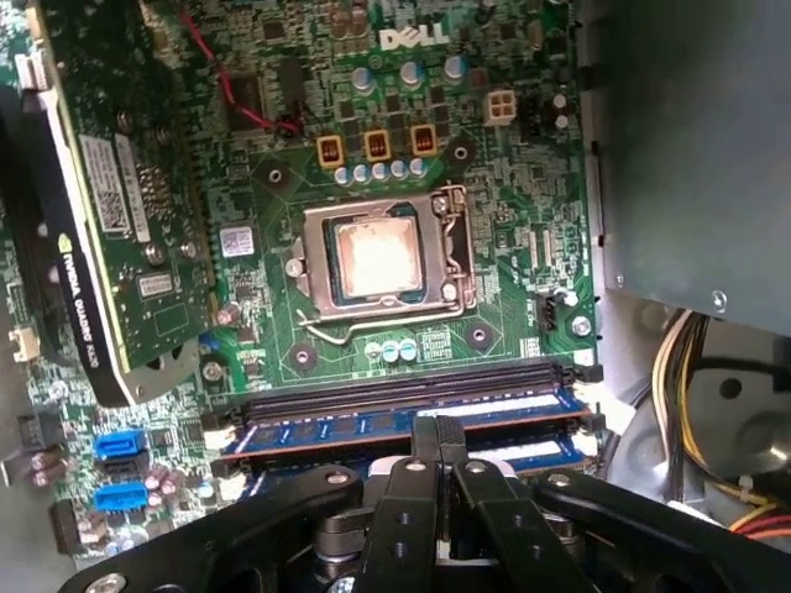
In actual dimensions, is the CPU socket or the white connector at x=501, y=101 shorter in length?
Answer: white connector
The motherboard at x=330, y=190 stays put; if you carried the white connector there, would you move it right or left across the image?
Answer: left
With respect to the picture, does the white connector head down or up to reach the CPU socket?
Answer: down
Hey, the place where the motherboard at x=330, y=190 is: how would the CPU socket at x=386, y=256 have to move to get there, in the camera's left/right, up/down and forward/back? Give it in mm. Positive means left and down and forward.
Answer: [23, -27, 1]
